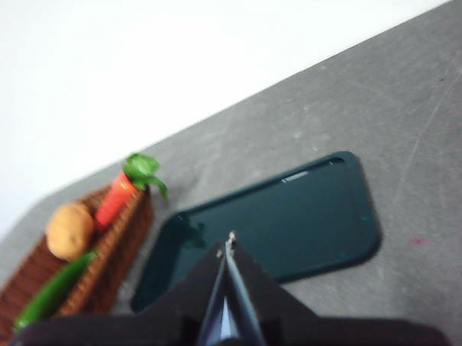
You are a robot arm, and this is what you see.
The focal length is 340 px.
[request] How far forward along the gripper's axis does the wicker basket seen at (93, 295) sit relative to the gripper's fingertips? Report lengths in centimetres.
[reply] 19 cm.
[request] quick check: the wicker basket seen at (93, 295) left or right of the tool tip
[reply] Left.
